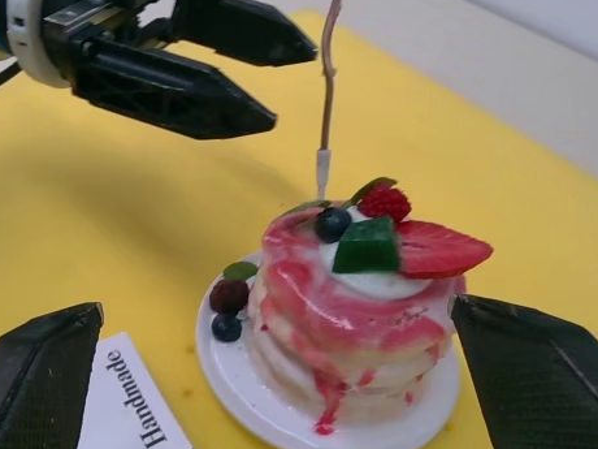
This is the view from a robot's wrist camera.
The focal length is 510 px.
Prompt: With image x growing to the right, if the target is the strawberry at (436, 251) and the gripper is at the cake, is the error (target x minus gripper x) positive or negative?
Response: positive

Prompt: Suppose the strawberry at (436, 251) gets towed away from the cake. Which side of the strawberry at (436, 251) is at the front, right or left?
Response: right

Prompt: Suppose the robot's fingers can barely span the strawberry at (436, 251). Would they span the cake?
Response: no

Prompt: Which is less likely to get stuck when fed through a small hole, the cake or the strawberry at (436, 251)?
Response: the strawberry

